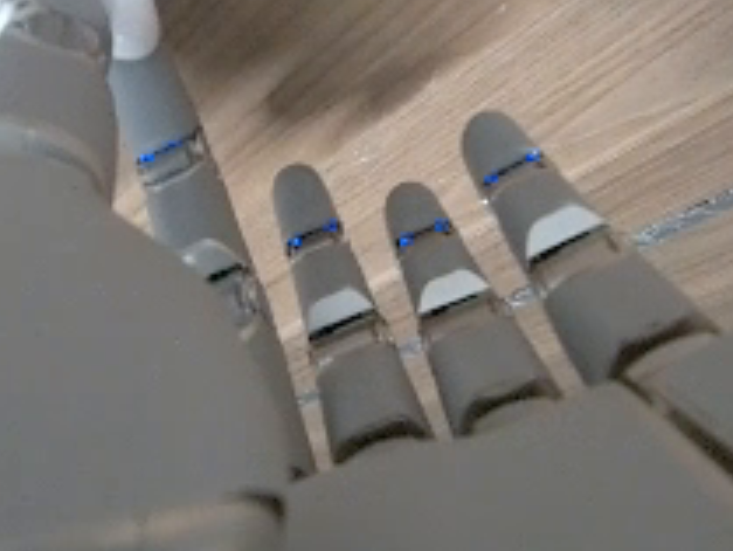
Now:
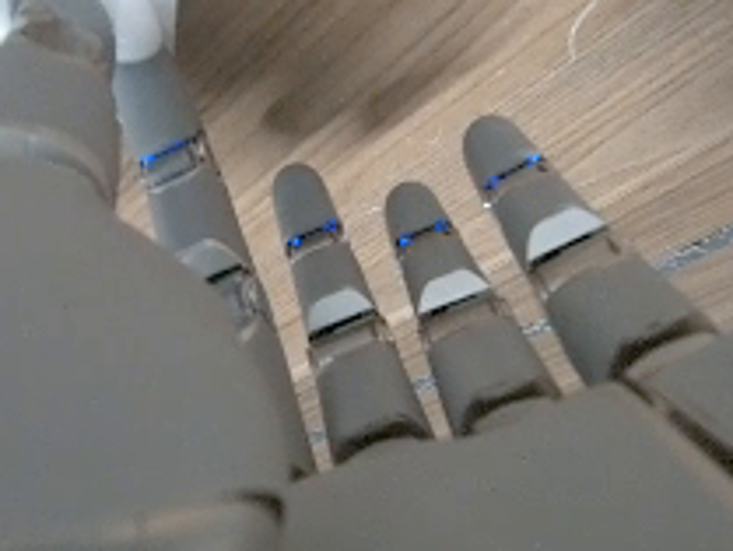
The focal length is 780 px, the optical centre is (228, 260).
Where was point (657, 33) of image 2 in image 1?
out of view
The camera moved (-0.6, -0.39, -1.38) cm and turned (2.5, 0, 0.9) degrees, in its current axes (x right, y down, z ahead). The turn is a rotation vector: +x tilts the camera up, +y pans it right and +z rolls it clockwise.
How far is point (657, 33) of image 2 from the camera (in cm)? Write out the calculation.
Match in image 1: out of view, so can't triangulate
Depth ≈ 20.9 cm
